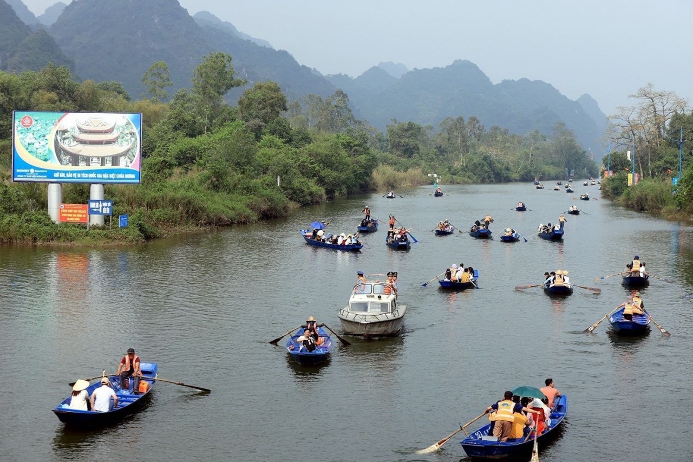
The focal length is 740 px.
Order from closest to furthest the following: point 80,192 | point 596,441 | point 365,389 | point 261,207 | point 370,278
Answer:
point 596,441 < point 365,389 < point 370,278 < point 80,192 < point 261,207

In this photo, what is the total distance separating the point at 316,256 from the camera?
47.8m

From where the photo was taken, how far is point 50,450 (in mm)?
18453

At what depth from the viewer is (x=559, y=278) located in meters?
36.1

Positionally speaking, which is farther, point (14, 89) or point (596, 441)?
point (14, 89)

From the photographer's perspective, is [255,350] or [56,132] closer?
[255,350]

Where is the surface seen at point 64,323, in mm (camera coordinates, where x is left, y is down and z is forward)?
(11276, 3697, 29516)

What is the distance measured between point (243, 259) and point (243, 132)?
28.5 metres

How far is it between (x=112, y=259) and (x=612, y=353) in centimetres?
2818

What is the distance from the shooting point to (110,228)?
48.0 metres

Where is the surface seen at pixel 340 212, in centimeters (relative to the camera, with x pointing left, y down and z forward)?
(66, -202, 7888)

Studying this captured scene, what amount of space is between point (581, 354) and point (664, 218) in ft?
170

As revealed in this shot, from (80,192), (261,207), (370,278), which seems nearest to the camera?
(370,278)

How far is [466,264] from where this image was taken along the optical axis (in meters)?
45.9

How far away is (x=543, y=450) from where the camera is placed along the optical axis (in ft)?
61.7

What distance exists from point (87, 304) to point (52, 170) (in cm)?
1687

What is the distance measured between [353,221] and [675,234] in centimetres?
2762

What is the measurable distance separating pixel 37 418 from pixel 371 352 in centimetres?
1119

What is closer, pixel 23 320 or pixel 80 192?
pixel 23 320

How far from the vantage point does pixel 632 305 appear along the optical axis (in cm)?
2886

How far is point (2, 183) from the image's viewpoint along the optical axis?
48.1m

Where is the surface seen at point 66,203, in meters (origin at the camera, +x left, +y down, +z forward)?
(18.37, -1.78, 48.56)

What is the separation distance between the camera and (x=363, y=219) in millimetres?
65938
